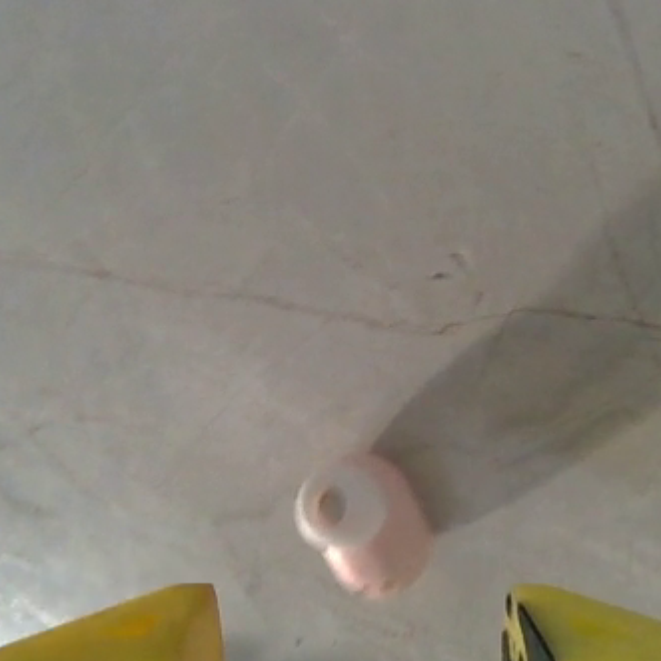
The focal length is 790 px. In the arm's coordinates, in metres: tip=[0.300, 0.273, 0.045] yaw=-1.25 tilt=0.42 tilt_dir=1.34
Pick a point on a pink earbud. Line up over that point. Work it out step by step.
Pink earbud: at (362, 528)
Where the gripper would land: (429, 512)
Offset right in the image ≈ -0.009 m
Offset up in the image ≈ -0.003 m
Image right, in the arm's axes = (cos(yaw), sin(yaw)) = (cos(-1.25), sin(-1.25)) = (0.315, -0.949)
Image up, in the arm's axes = (-sin(yaw), cos(yaw)) = (0.949, 0.315)
Move = offset right × image right + offset up × image up = -0.009 × (0.315, -0.949) + (-0.003) × (0.949, 0.315) = (-0.006, 0.008) m
Goal = tip + move = (0.300, 0.273) + (-0.006, 0.008) = (0.294, 0.281) m
Length of the move = √((-0.006)² + 0.008²) = 0.010 m
Lined up before the move (within 0.02 m)? 0.010 < 0.02, so yes
